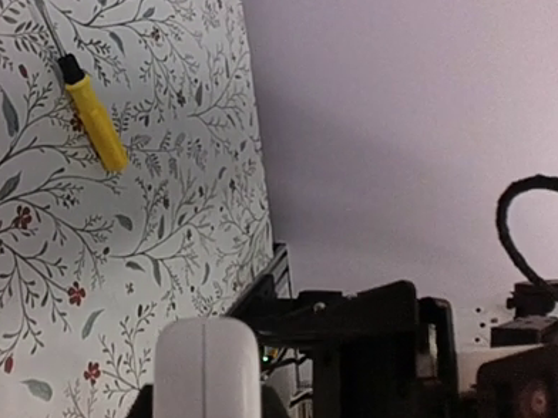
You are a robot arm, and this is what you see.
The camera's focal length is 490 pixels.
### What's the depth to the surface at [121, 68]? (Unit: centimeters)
About 38.1 cm

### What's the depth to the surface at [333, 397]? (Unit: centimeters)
About 21.6 cm

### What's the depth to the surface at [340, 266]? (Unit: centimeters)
About 83.0 cm

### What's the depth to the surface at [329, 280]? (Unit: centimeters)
About 84.5 cm

